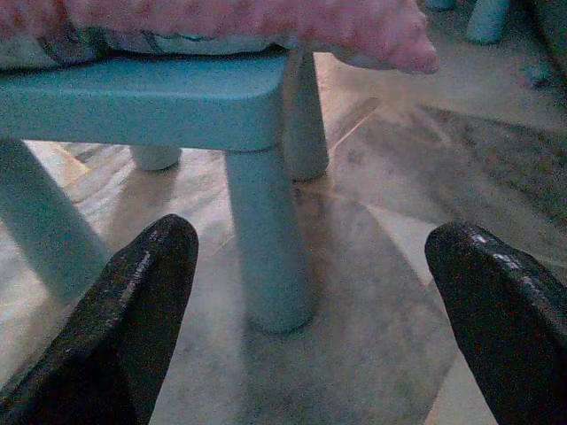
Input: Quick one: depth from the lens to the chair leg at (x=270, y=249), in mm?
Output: Along the camera's viewing axis, the chair leg at (x=270, y=249) is 347 mm out.
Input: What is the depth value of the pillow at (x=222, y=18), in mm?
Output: In camera coordinates, the pillow at (x=222, y=18) has a depth of 214 mm.
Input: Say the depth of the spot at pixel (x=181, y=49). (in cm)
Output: Seen from the camera, the spot at pixel (x=181, y=49) lies at a depth of 24.1 cm.
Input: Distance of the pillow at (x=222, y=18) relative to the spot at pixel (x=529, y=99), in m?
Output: The spot at pixel (x=529, y=99) and the pillow at (x=222, y=18) sit about 0.827 m from each other.
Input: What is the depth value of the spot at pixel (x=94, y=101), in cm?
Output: From the lens, the spot at pixel (x=94, y=101) is about 24.0 cm away.
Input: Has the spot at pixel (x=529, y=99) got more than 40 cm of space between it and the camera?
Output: yes
